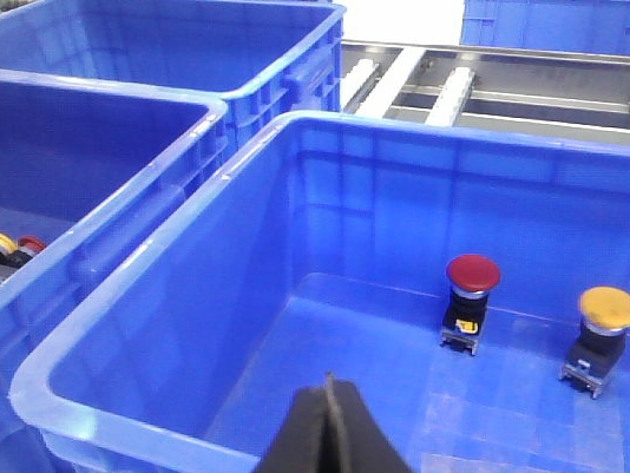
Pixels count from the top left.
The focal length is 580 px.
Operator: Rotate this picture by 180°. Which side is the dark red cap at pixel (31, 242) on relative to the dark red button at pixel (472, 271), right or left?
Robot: right
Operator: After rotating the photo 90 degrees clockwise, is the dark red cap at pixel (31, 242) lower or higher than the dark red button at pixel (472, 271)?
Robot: higher
